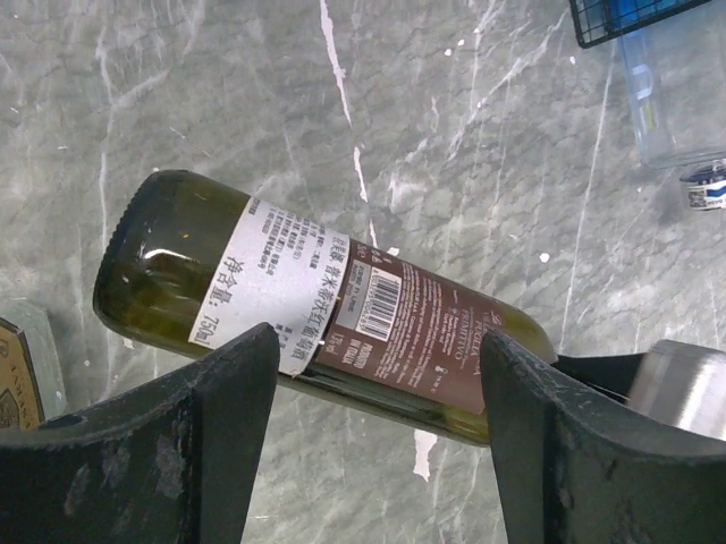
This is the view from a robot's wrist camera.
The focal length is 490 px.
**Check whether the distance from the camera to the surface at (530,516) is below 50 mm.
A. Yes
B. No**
B

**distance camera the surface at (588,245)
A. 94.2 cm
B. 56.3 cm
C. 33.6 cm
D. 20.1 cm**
C

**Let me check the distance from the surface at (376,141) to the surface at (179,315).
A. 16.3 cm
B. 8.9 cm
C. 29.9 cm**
A

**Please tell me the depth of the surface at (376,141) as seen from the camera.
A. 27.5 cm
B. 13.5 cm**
A

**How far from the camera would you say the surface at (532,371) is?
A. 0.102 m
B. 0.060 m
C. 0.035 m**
A

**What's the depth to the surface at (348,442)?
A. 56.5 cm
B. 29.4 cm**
B

